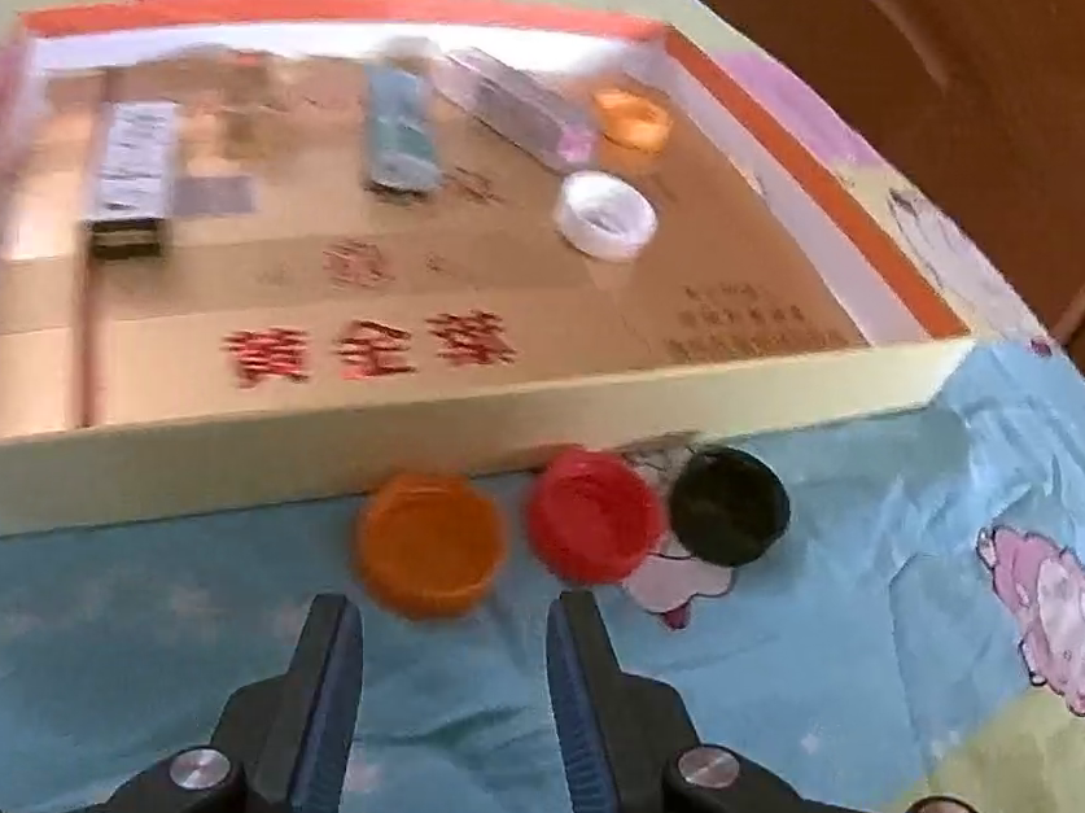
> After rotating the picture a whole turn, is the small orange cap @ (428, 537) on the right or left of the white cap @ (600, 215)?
left
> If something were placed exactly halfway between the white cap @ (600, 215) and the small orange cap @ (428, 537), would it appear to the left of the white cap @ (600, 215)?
yes
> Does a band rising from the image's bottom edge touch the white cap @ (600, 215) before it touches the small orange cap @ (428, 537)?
no
